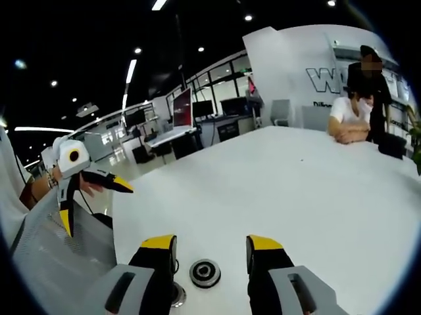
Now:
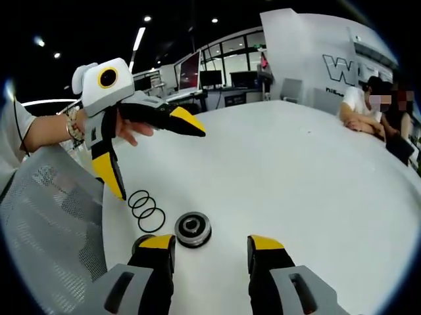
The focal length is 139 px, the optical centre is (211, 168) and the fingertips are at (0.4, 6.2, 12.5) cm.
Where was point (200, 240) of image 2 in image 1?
[211, 281]
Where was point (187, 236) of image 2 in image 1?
[200, 280]
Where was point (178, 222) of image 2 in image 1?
[192, 268]
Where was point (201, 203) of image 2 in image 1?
[206, 247]
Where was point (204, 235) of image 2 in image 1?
[214, 277]
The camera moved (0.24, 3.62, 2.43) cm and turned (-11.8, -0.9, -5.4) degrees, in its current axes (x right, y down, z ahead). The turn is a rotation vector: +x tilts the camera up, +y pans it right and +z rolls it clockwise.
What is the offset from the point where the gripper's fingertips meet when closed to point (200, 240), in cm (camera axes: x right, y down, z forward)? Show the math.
In image 1: (211, 281)
Lens distortion: too large to triangulate
Depth ≈ 13.5 cm
Right of the camera ≈ -1.2 cm
Down from the camera ≈ 7.7 cm
From the fingertips = (right, down, depth) - fingertips = (-1.2, 7.7, 13.5) - (0.4, 6.2, 12.5) = (-1.6, 1.5, 1.0) cm
Between the fingers? maybe
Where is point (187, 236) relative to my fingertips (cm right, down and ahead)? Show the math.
In image 1: (200, 280)
Lens distortion: too large to triangulate
Depth ≈ 13.6 cm
Right of the camera ≈ -2.6 cm
Down from the camera ≈ 7.4 cm
From the fingertips = (right, down, depth) - fingertips = (-2.6, 7.4, 13.6) - (0.4, 6.2, 12.5) = (-3.0, 1.2, 1.1) cm
Between the fingers? maybe
